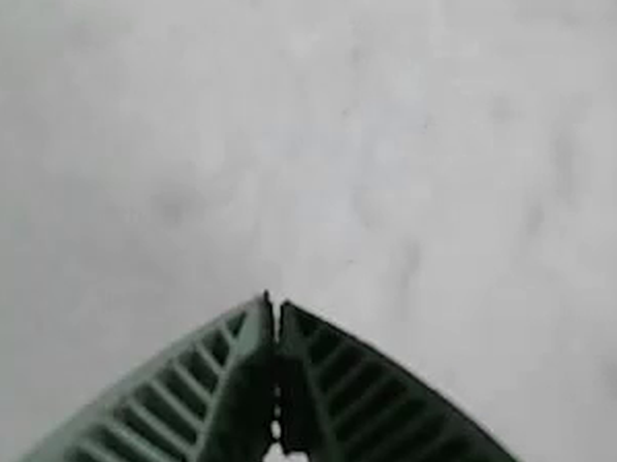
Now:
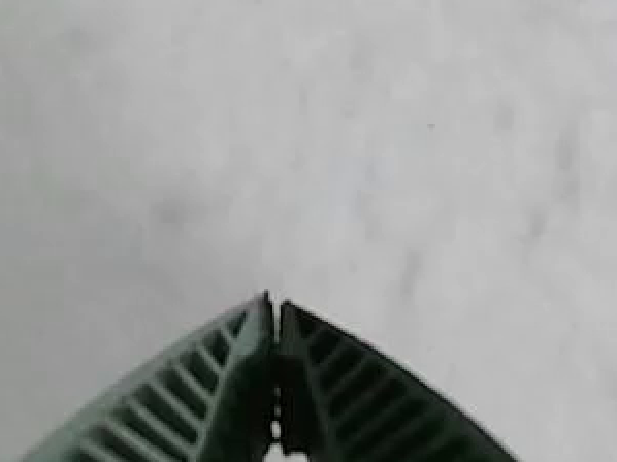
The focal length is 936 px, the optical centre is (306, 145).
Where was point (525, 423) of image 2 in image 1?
[521, 414]
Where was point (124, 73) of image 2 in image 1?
[123, 69]
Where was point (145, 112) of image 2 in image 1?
[143, 108]
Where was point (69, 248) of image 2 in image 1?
[68, 243]
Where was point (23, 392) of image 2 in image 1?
[24, 387]
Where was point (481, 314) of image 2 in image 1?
[478, 306]
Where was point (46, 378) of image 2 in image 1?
[46, 372]
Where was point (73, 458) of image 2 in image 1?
on the gripper
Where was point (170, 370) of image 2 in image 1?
on the gripper
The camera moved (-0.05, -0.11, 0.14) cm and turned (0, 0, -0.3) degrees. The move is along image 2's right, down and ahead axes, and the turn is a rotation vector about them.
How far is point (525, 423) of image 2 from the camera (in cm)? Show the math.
In image 1: (521, 414)
Lens distortion: small
With the camera's turn undone = (521, 414) rotated by (0, 0, 0.3) degrees = (520, 415)
Disparity in y = 415 - 423 = -8 px, too small to triangulate
Depth ~ 16.1 cm
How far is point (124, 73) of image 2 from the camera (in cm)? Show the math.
In image 1: (123, 69)
Lens distortion: small
With the camera's turn undone = (123, 69) rotated by (0, 0, 0.3) degrees = (123, 68)
Disparity in y = 68 - 73 = -5 px, too small to triangulate
Depth ~ 18.7 cm
